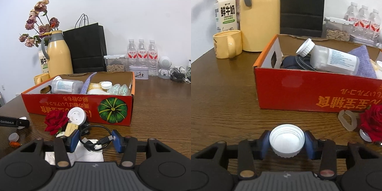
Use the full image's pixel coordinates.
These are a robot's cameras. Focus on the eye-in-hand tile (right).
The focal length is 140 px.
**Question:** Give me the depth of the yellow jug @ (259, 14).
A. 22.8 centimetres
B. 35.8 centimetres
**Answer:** B. 35.8 centimetres

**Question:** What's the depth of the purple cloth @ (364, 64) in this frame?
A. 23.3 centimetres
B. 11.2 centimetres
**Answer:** A. 23.3 centimetres

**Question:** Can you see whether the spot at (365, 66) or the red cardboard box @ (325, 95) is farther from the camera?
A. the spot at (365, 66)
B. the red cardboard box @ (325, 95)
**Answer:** A. the spot at (365, 66)

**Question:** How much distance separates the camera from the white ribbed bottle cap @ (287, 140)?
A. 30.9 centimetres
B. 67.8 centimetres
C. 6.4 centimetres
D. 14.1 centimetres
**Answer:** D. 14.1 centimetres

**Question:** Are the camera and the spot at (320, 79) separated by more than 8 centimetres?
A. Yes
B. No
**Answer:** A. Yes

